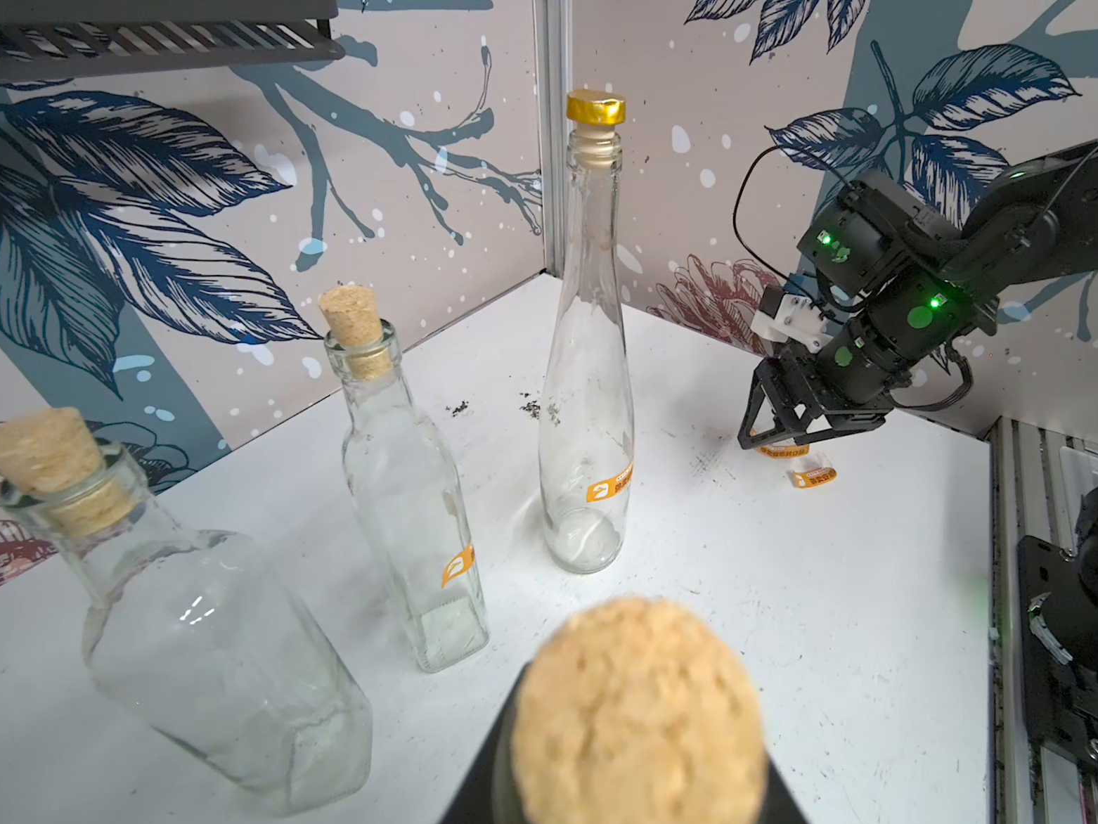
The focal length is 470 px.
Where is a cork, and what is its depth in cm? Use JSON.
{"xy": [637, 718], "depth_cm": 5.9}
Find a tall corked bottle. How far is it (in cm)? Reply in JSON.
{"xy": [207, 648], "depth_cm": 18.7}
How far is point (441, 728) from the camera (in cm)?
33.1
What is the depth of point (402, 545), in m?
0.26
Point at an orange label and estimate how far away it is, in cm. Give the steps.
Position in the image: (609, 487)
Edge pixels: (586, 500), (632, 474)
Size in pixels = √((632 - 586)² + (500 - 474)²) = 53 px
Real size ≈ 4.0 cm
Distance from the camera = focal length · real size / size in pixels = 470 · 4.0 / 53 = 35.5 cm
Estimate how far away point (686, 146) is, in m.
0.66
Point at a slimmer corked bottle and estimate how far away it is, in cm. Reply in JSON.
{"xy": [398, 461], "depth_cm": 24.1}
